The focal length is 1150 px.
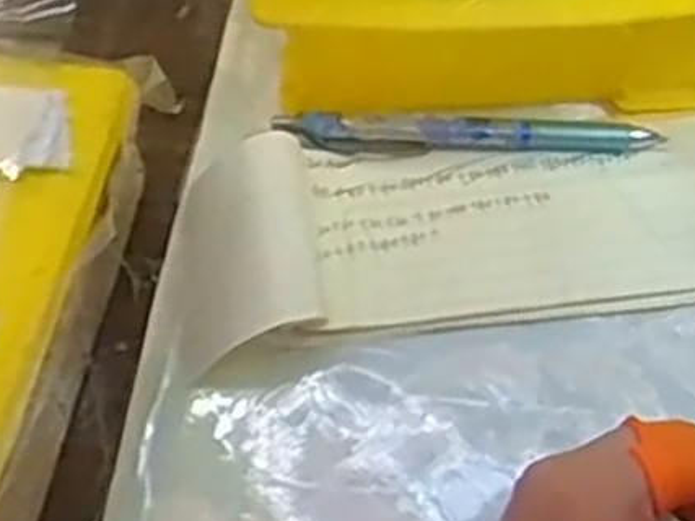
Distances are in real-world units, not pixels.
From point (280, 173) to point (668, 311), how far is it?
14.6 cm

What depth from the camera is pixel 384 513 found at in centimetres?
38.5

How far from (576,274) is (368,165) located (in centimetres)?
9.1

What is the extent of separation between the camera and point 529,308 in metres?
0.403

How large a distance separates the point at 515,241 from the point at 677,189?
0.210 ft

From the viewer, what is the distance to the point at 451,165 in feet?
1.428

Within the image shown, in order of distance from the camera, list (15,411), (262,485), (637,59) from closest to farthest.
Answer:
(15,411) < (262,485) < (637,59)

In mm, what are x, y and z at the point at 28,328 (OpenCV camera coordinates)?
(-89, 19, 333)

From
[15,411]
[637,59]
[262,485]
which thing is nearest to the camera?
[15,411]

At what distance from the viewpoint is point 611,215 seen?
1.364 ft

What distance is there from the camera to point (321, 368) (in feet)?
1.323

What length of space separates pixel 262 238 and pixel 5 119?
0.093 metres

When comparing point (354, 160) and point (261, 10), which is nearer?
point (261, 10)

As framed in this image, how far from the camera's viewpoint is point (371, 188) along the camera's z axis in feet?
1.425

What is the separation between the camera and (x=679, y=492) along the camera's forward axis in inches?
12.00

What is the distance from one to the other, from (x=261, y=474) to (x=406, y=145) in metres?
0.134

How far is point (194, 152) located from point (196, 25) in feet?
0.212

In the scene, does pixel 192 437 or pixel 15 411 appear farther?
pixel 192 437

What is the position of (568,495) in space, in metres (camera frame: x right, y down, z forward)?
(0.059, 0.063, 0.309)

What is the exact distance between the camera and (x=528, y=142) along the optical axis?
1.409 ft

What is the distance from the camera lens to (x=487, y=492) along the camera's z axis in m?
0.386

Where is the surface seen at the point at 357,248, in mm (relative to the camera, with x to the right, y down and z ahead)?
(4, -5, 422)
